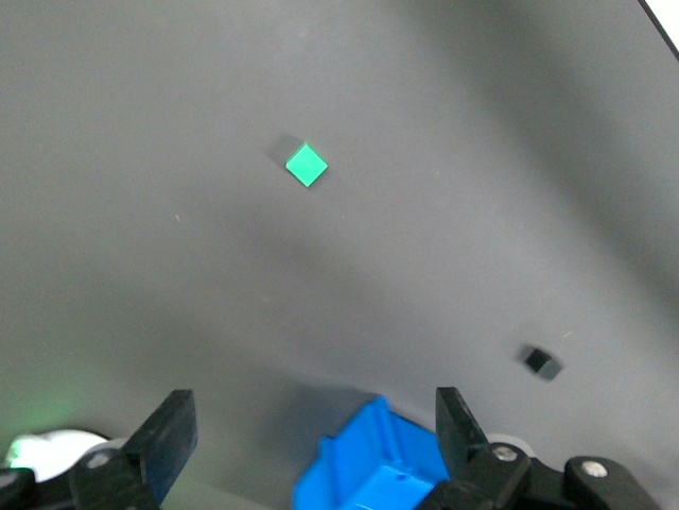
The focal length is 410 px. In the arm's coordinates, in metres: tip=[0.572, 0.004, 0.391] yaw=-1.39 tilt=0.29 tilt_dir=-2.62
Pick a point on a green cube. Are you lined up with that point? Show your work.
Green cube: at (305, 164)
Spot straight below the gripper: (303, 201)
Error right in the picture ~ 0.003 m
Error up in the picture ~ 0.051 m
Picture right, in the arm's axes = (cos(yaw), sin(yaw)) = (cos(-1.39), sin(-1.39)) = (0.180, -0.984)
Picture up, in the arm's axes = (-sin(yaw), cos(yaw)) = (0.984, 0.180)
Move = error right * picture right + error up * picture up = 0.003 * (0.180, -0.984) + 0.051 * (0.984, 0.180) = (0.051, 0.006) m
New position = tip + move = (0.572, 0.004) + (0.051, 0.006) = (0.623, 0.010) m
Length of the move = sqrt(0.051**2 + 0.006**2) = 0.051 m
Lined up (within 0.02 m)? 0.051 >= 0.02, so no
